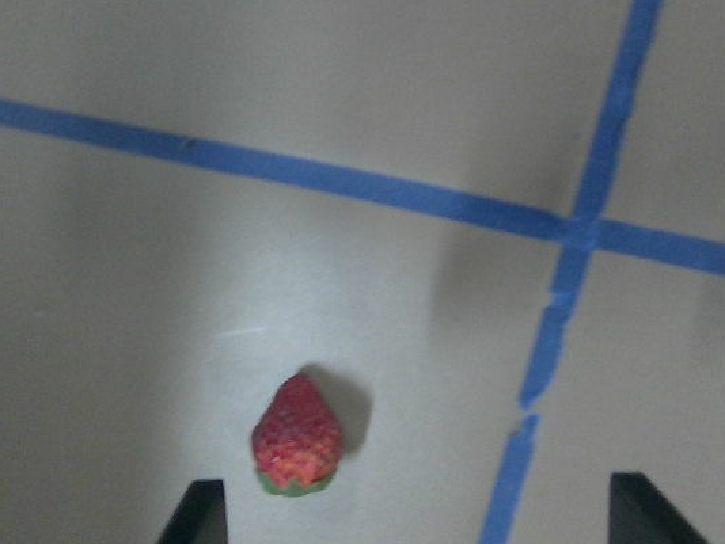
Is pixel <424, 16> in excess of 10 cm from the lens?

Yes

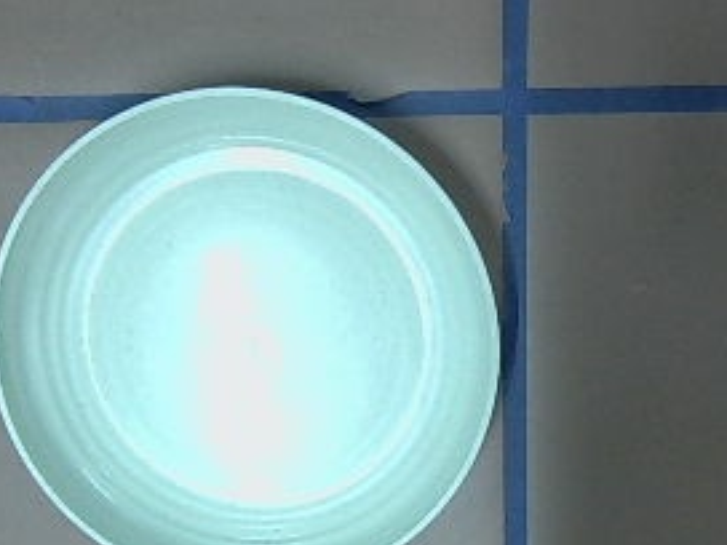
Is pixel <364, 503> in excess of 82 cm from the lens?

No

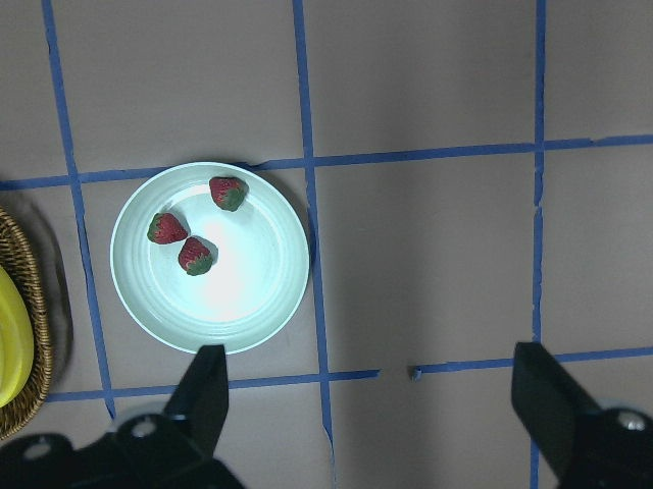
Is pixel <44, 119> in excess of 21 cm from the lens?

Yes

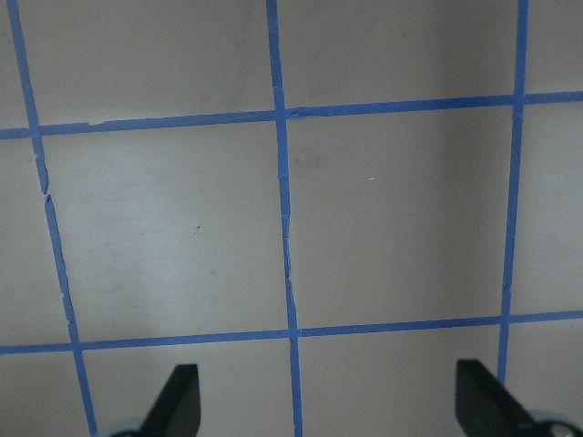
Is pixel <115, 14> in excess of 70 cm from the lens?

No

